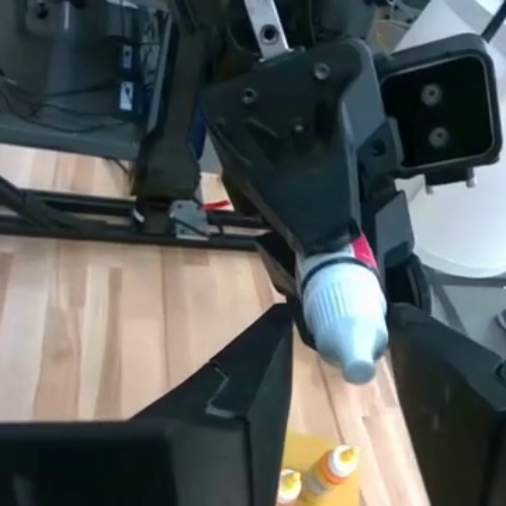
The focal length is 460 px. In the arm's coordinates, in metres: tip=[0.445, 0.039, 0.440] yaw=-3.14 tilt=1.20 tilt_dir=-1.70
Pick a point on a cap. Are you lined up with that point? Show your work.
Cap: pixel (346, 326)
Spot straight below the gripper: (350, 326)
Offset right in the picture ≈ -0.008 m
Offset up in the picture ≈ -0.014 m
Picture right, in the arm's axes = (cos(yaw), sin(yaw)) = (cos(-3.14), sin(-3.14)) = (-1.000, -0.002)
Picture up, in the arm's axes = (-sin(yaw), cos(yaw)) = (0.002, -1.000)
Move = offset right × picture right + offset up × picture up = -0.008 × (-1.000, -0.002) + (-0.014) × (0.002, -1.000) = (0.008, 0.014) m
Target = tip + move = (0.445, 0.039) + (0.008, 0.014) = (0.453, 0.053) m
Distance to move = √(0.008² + 0.014²) = 0.016 m
Lined up (within 0.02 m)? 0.016 < 0.02, so yes
